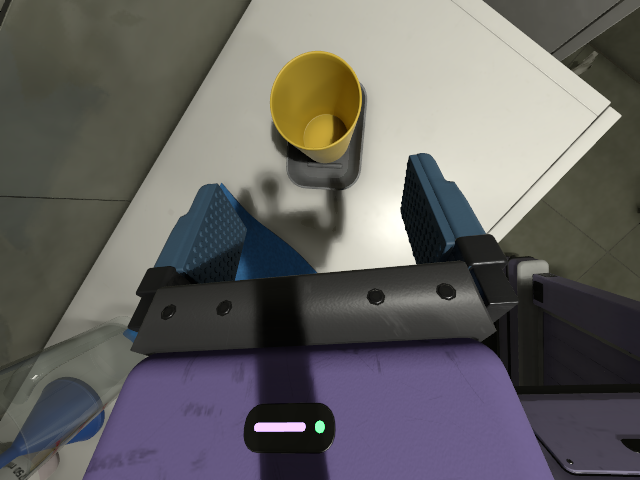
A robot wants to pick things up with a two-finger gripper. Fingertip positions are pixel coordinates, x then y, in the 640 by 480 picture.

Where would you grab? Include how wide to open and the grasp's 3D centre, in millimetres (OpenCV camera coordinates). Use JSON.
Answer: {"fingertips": [[292, 153], [361, 128]], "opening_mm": 90, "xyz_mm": [8, -123, 290]}

